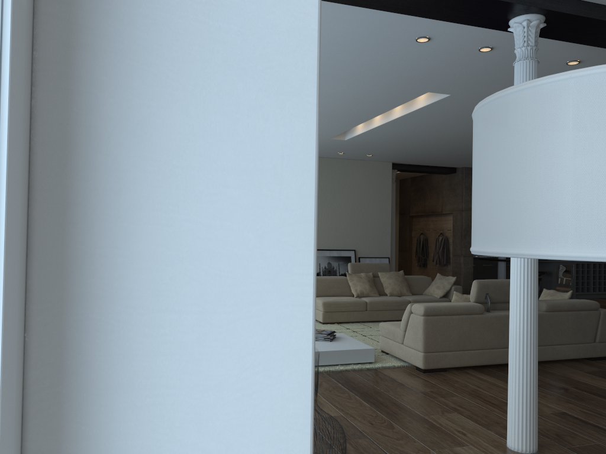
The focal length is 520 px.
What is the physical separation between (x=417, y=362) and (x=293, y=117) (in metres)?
5.21

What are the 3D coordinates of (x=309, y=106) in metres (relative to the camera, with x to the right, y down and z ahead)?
(0.01, -0.15, 0.66)

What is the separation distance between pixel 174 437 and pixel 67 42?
457 millimetres

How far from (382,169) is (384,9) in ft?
25.1

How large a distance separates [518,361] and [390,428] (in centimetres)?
105

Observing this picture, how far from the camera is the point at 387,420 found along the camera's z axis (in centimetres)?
402

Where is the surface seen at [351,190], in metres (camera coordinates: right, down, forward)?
(0.99, -0.76, 10.77)

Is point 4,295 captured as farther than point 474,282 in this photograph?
No

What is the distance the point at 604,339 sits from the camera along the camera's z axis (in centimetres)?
614

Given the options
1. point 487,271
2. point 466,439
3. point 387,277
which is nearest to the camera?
point 466,439

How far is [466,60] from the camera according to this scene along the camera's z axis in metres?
4.68

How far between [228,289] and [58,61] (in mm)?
313

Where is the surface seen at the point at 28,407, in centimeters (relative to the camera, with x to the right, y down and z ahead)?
(-29, 19, 56)

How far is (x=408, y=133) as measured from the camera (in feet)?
26.4

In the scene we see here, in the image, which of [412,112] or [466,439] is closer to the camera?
[466,439]

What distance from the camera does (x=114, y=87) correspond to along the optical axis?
0.59m

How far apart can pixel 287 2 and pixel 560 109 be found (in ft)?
2.14

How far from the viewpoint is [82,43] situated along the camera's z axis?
0.58 meters

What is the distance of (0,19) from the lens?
450 mm

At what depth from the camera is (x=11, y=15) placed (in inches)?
18.0

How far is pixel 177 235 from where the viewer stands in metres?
0.60

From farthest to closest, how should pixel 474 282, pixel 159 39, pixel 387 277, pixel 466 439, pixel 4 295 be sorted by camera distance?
pixel 387 277, pixel 474 282, pixel 466 439, pixel 159 39, pixel 4 295
